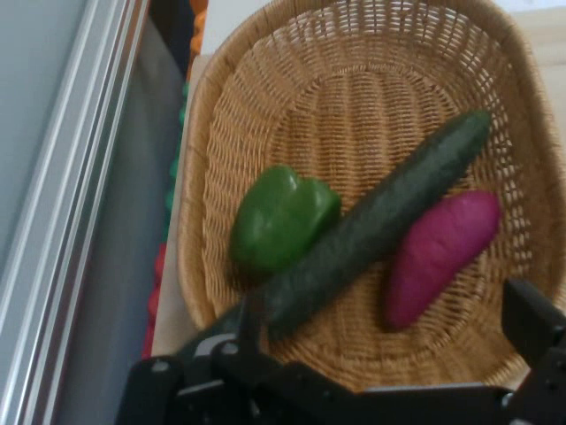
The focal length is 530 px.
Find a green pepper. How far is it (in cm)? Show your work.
Pixel: (286, 210)
Edge pixels: (235, 261), (316, 180)
Apparent size = √((316 - 235)² + (261 - 180)²) = 115 px
True size ≈ 8.0 cm
Depth = focal length × true size / apparent size = 530 × 8.0 / 115 = 36.9 cm
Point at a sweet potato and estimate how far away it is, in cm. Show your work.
Pixel: (458, 227)
Edge pixels: (385, 302), (490, 193)
Apparent size = √((490 - 385)² + (302 - 193)²) = 151 px
True size ≈ 10.2 cm
Depth = focal length × true size / apparent size = 530 × 10.2 / 151 = 35.8 cm
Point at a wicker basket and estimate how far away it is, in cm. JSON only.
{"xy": [329, 88], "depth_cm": 48.8}
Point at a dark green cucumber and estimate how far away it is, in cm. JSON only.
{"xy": [372, 229], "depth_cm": 35.5}
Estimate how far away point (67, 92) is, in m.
0.679
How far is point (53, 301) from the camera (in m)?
0.549
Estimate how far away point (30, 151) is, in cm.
63.6
